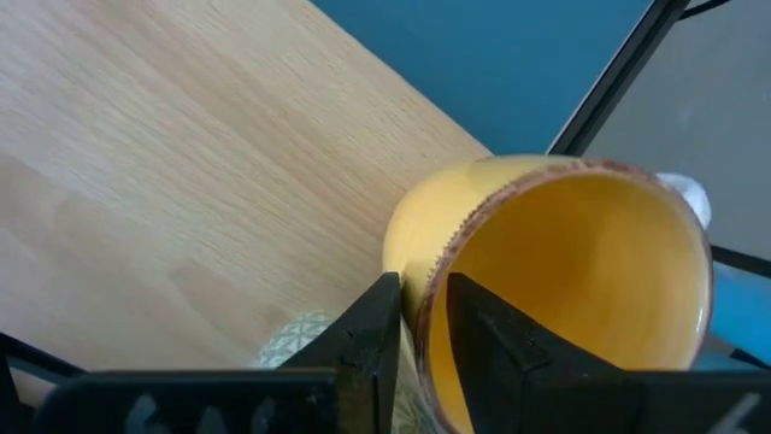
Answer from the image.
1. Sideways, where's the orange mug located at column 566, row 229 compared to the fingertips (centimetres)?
Right 5.5cm.
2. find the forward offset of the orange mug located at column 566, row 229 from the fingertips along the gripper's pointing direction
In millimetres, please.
About 37mm.
